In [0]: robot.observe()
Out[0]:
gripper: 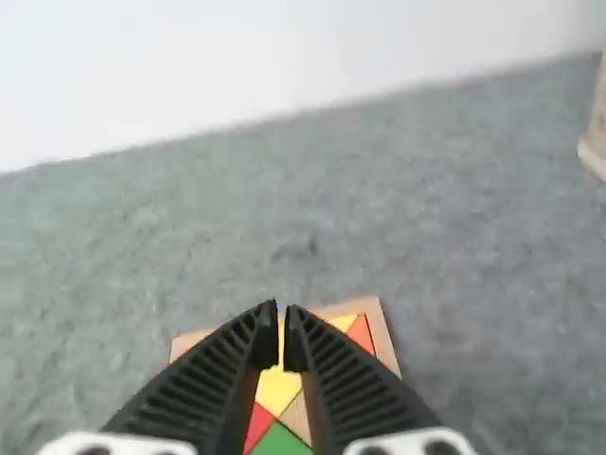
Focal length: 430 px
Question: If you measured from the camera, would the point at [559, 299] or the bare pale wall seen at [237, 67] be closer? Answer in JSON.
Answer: {"answer": "point at [559, 299]"}

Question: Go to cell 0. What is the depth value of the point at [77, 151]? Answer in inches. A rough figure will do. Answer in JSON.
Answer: {"answer_in": 18}

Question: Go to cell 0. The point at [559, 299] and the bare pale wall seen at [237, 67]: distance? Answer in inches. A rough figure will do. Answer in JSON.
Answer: {"answer_in": 13}

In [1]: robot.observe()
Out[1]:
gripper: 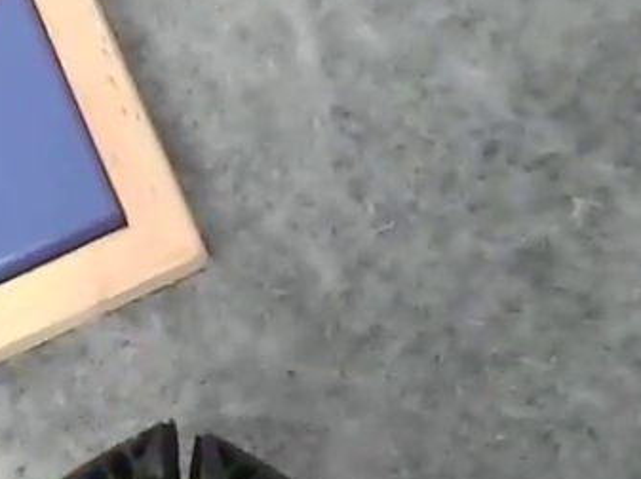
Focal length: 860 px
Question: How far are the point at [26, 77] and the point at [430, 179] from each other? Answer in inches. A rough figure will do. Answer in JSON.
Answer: {"answer_in": 3}

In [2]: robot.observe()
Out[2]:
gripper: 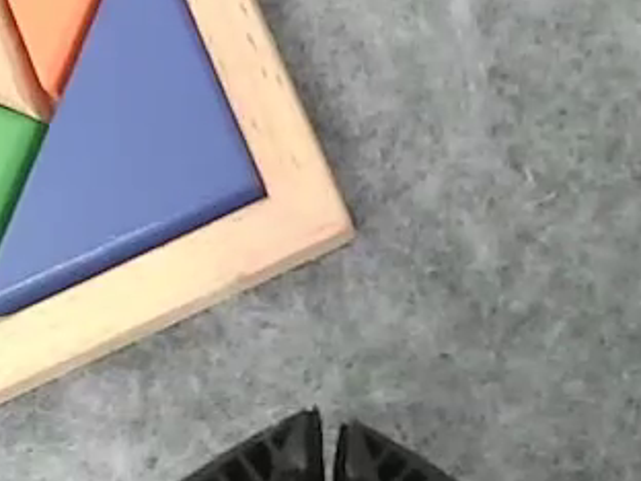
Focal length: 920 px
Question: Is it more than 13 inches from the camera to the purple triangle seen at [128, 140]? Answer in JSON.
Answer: {"answer": false}

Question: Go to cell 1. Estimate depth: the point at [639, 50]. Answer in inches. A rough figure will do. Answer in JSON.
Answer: {"answer_in": 6}

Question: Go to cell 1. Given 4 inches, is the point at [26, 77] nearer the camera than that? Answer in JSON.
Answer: {"answer": false}

